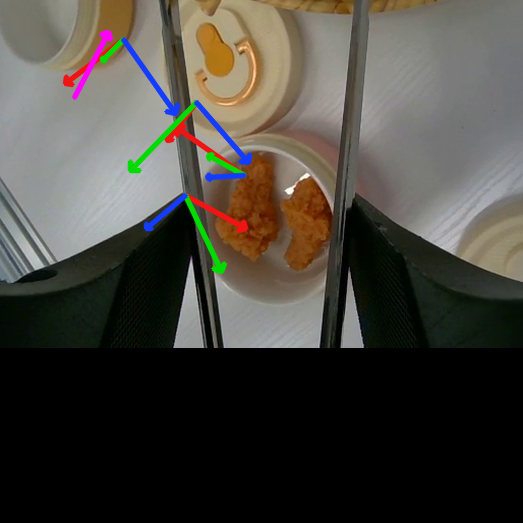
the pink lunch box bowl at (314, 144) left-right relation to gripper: right
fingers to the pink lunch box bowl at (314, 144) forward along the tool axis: 3 inches
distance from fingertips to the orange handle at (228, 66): 6 inches
